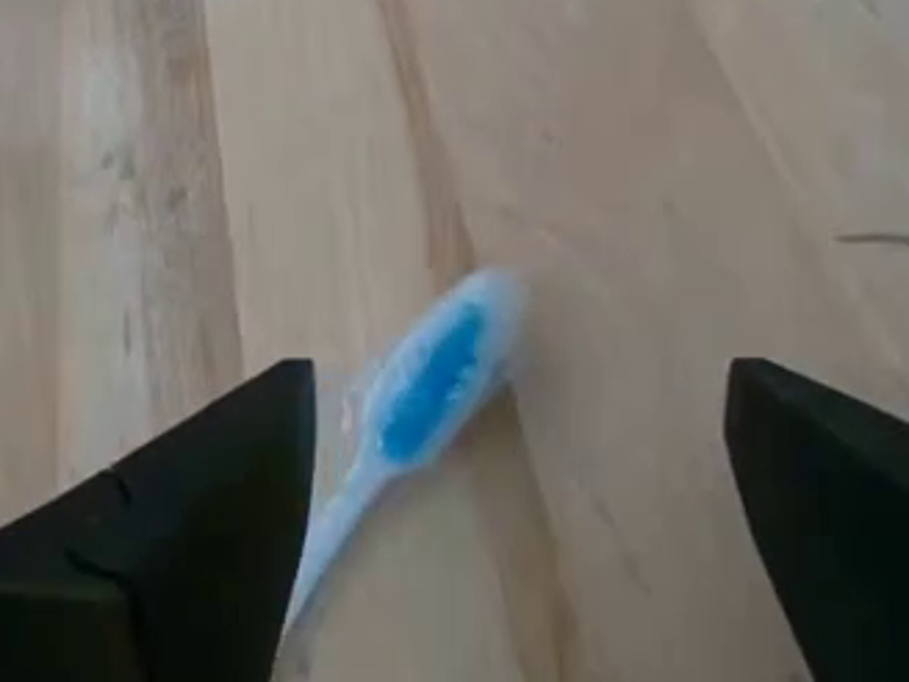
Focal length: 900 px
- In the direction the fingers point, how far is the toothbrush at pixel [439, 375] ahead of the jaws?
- About 1.8 cm
